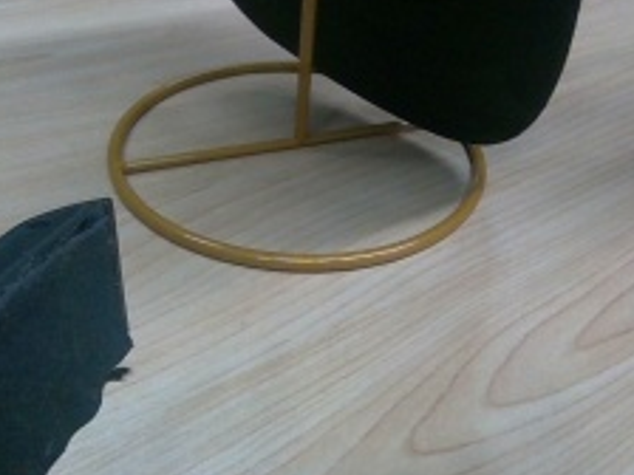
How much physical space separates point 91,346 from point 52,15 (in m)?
0.349

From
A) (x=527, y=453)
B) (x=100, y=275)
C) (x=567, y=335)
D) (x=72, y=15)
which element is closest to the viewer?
(x=100, y=275)

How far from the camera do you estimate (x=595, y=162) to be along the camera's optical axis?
0.276 meters

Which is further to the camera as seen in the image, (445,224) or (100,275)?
(445,224)

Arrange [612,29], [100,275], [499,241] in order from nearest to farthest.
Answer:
[100,275] → [499,241] → [612,29]

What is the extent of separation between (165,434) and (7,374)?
0.100m

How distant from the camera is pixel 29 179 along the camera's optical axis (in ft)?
0.804

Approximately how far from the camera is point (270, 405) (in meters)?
0.170

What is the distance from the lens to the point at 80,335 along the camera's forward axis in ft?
0.277

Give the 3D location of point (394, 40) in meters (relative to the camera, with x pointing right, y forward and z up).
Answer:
(0.028, 0.215, 0.070)

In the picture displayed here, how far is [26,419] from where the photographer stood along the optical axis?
0.242 ft

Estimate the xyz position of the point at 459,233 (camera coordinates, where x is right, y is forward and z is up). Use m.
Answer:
(0.055, 0.231, 0.002)

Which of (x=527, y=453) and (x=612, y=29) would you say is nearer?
(x=527, y=453)

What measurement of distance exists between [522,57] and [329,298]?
0.102m

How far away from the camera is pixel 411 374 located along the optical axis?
18.0 cm

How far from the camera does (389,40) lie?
21.7 cm

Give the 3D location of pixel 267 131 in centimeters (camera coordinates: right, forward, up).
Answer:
(-2.2, 28.2, 4.9)

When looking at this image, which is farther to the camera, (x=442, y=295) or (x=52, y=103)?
(x=52, y=103)

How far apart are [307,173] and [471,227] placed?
2.79 inches

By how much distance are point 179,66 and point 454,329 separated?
0.216 meters

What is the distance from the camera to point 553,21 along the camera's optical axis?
0.608 feet

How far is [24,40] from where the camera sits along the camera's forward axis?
1.131ft

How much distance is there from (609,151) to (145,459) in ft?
0.794
